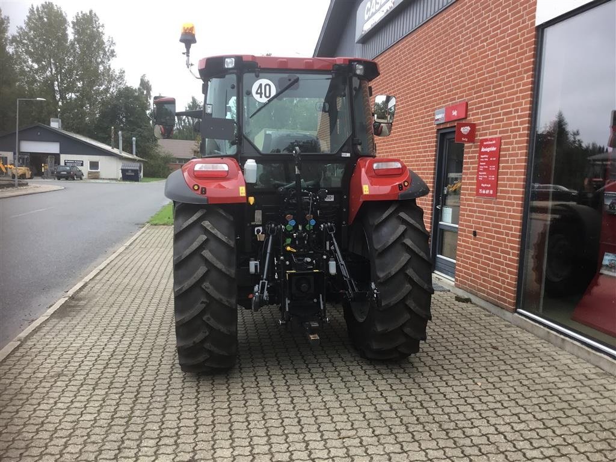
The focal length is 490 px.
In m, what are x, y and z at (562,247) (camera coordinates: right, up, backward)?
(2.73, -0.18, -5.31)

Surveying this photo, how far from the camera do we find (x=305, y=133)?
170 inches

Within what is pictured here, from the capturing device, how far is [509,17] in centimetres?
577

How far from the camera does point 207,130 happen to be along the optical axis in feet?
13.6

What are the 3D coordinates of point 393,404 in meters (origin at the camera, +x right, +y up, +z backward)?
(0.61, -1.24, -3.52)

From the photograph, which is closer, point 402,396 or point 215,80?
point 402,396

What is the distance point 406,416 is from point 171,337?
268 centimetres

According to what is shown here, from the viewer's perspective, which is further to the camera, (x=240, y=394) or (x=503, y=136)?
(x=503, y=136)

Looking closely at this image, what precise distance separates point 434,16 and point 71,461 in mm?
7551

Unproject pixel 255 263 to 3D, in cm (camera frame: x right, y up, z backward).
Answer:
(-44, -28, -415)

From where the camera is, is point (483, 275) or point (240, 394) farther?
point (483, 275)

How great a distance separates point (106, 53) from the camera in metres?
8.94

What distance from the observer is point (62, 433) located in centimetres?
310

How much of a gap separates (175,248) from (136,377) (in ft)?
3.77

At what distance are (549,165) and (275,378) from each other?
3.70 m

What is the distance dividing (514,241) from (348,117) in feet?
8.52

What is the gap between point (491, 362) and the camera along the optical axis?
4410 millimetres

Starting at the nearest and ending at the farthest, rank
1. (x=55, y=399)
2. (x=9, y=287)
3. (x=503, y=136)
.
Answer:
(x=55, y=399)
(x=503, y=136)
(x=9, y=287)

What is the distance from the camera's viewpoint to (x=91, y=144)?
5453cm

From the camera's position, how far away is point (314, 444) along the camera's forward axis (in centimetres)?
298

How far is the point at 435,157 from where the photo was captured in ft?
25.3

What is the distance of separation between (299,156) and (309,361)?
180 cm

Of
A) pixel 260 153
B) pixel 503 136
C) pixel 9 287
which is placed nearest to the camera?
pixel 260 153
